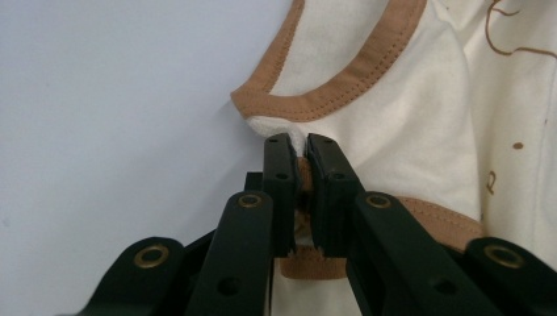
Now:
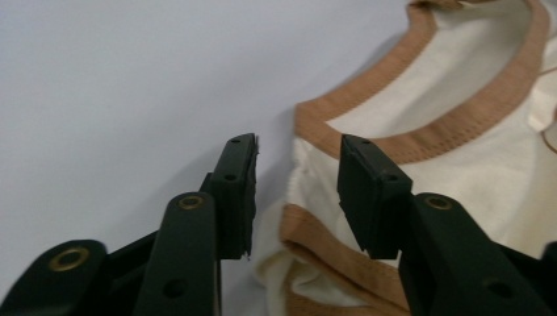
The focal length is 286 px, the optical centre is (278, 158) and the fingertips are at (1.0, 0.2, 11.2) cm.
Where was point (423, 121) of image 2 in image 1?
[352, 52]
